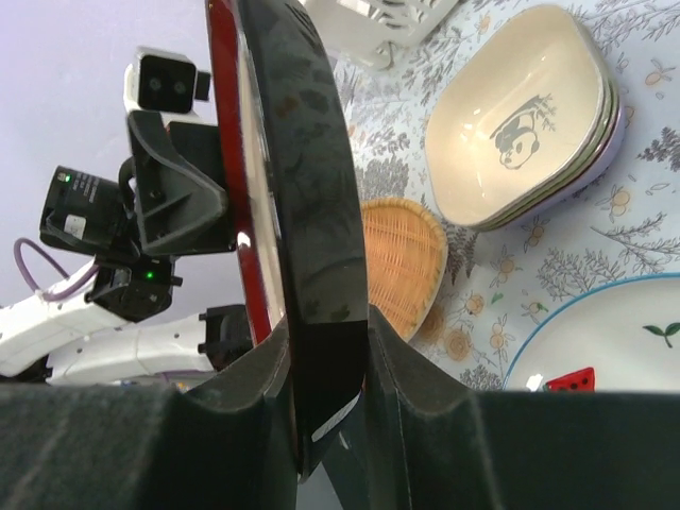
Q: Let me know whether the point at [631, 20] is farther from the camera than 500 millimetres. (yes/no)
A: No
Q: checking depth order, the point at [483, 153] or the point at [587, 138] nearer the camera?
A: The point at [587, 138]
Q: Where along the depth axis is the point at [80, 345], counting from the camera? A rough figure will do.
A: 518 millimetres
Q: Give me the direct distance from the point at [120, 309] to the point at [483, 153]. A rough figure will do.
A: 376 millimetres
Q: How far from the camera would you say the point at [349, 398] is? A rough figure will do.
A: 115 millimetres
